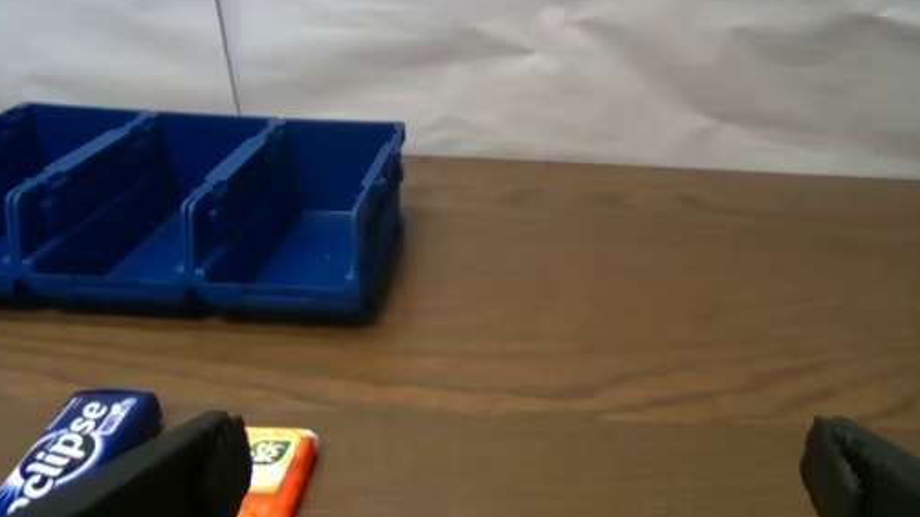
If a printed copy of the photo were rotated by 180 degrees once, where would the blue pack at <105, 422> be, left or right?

right

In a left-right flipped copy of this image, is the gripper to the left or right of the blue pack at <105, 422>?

left

